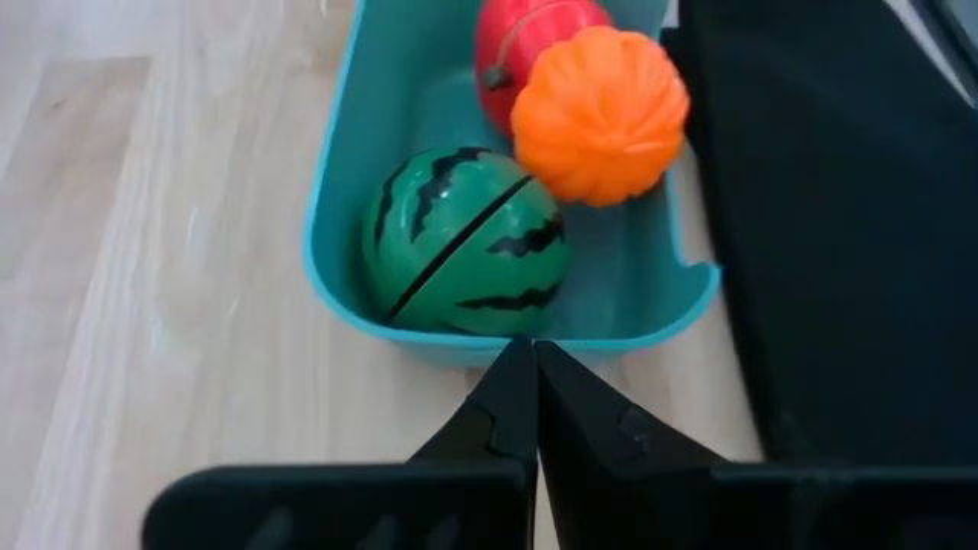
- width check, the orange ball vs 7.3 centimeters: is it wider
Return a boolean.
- false
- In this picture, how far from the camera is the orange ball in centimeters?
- 13.6 centimeters
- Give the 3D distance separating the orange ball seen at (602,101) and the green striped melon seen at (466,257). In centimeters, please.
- 5.8 centimeters
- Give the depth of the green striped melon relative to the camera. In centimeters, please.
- 12.8 centimeters
